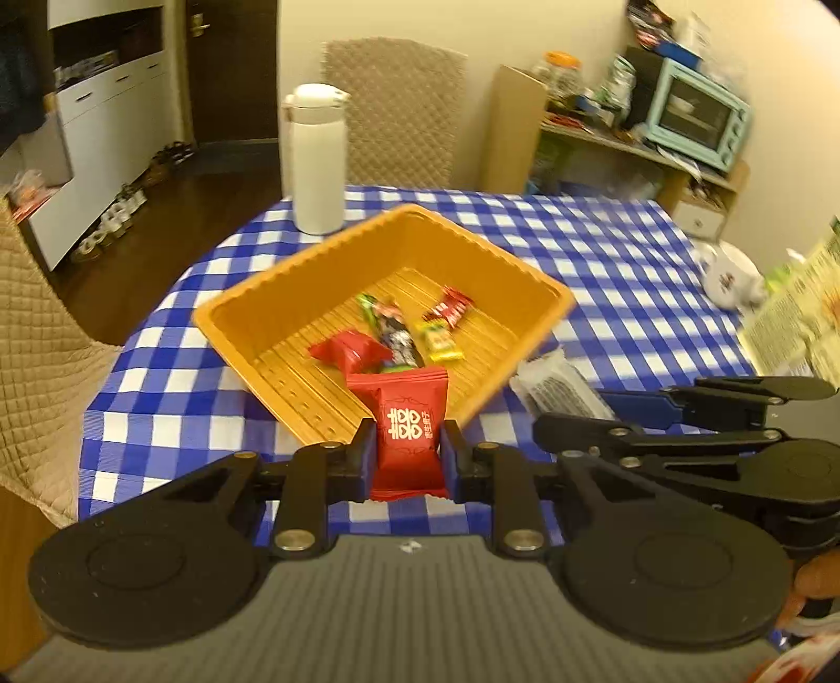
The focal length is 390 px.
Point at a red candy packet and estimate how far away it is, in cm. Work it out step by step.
Location: (407, 404)
Opposite edges: (396, 373), (405, 497)
Span in the image = sqrt((405 - 396)^2 + (497 - 373)^2) = 124 px
Physical span: about 5.1 cm
Depth = focal length * physical span / span in the image = 390 * 5.1 / 124 = 16.0 cm
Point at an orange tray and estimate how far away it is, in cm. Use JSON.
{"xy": [407, 252], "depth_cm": 43.9}
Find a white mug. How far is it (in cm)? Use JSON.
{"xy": [733, 283], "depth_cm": 44.8}
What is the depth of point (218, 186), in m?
2.097
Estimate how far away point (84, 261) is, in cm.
150.3
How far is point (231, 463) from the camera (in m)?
0.087
